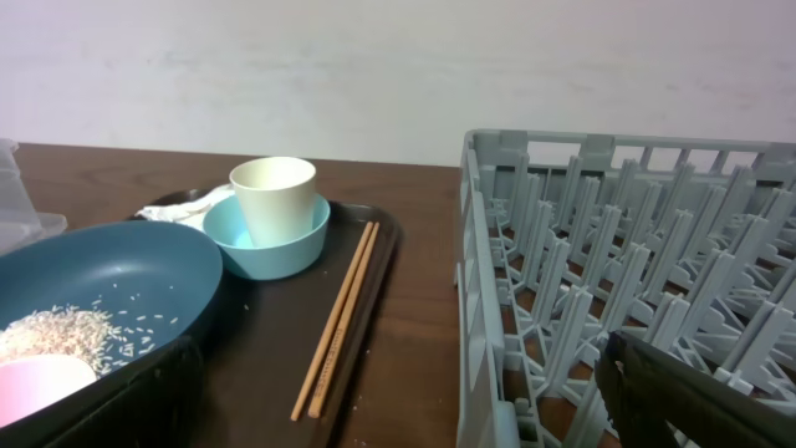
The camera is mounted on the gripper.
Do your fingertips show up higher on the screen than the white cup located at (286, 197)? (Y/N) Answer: N.
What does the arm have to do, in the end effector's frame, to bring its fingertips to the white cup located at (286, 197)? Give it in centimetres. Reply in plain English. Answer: Go 9cm left, 5cm down and 25cm forward.
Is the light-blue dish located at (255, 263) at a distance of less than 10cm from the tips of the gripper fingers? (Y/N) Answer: N.
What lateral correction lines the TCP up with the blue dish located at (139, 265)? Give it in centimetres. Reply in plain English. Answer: Approximately 23cm left.
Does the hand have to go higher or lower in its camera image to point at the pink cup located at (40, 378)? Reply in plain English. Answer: Should be down.
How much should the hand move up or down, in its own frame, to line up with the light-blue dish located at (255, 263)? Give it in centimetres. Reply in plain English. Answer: You'd move 11cm down.
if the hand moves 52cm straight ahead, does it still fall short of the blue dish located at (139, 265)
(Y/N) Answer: N.
